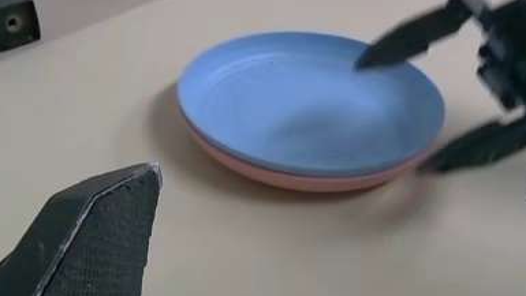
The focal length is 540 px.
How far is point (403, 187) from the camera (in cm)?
34.9
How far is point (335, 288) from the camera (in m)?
0.278
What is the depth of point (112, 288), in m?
0.079
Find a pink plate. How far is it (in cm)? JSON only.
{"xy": [309, 184], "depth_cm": 31.8}
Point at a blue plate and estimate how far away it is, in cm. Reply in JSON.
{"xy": [282, 100], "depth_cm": 41.2}
